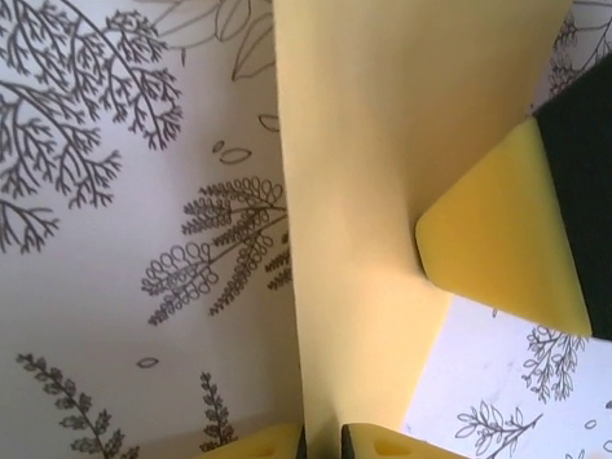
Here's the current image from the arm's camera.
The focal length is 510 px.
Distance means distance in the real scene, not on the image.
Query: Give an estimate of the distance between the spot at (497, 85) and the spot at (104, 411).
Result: 11.5 centimeters
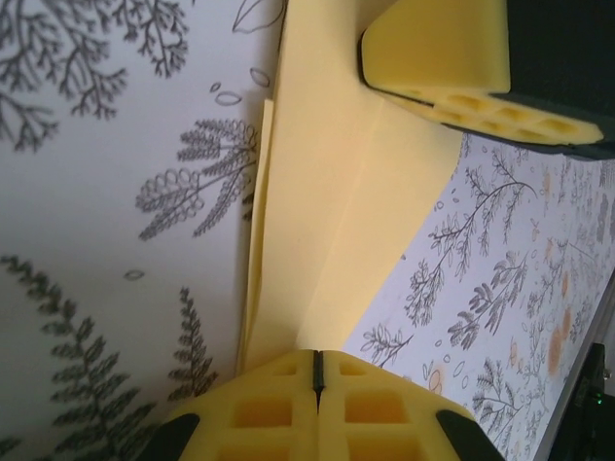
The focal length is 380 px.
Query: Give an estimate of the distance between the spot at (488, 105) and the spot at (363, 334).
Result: 7.2 centimeters
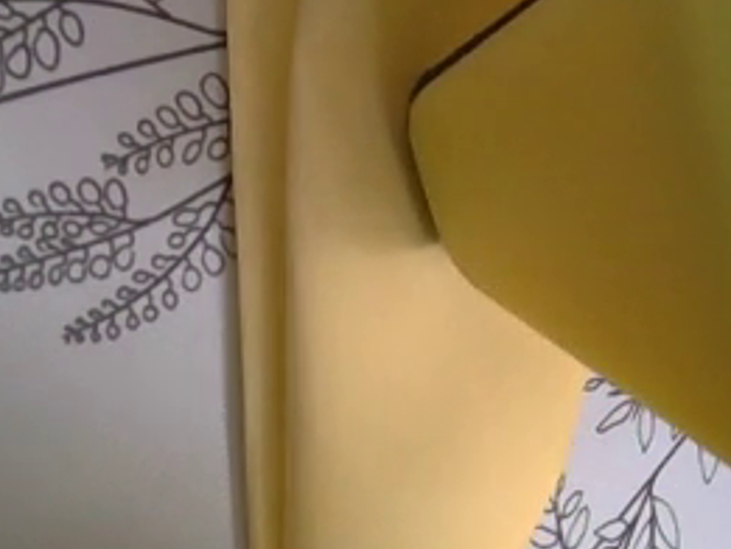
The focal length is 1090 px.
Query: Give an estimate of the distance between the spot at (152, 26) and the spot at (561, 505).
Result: 5.9 centimeters
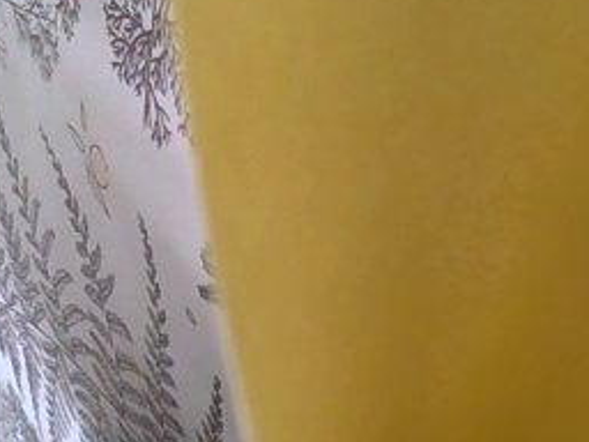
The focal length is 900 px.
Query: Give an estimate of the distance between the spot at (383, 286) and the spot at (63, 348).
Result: 13.3 centimeters
